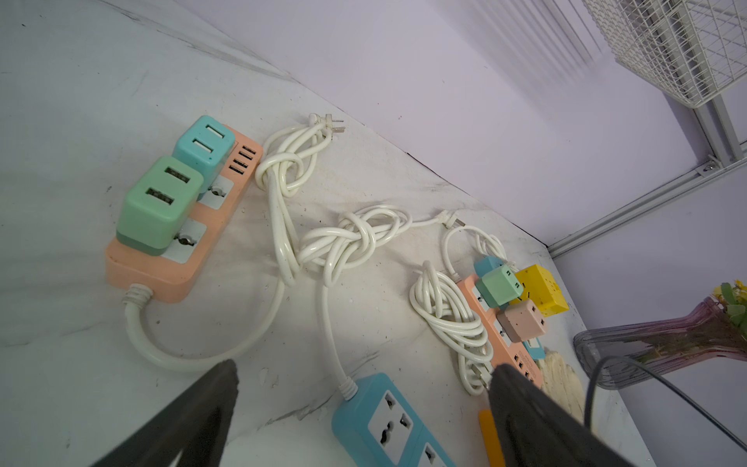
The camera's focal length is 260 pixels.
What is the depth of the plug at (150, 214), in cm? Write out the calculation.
Real size ≈ 5.6 cm
Endpoints: (131, 247), (182, 163)
Apparent size = √((182 − 131)² + (247 − 163)²) = 98 px
Distance from the camera = focal length × real size ÷ apparent size = 260 × 5.6 ÷ 98 = 14.9 cm
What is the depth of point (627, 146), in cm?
55.1
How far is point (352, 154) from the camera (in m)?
0.427
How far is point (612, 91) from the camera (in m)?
0.465
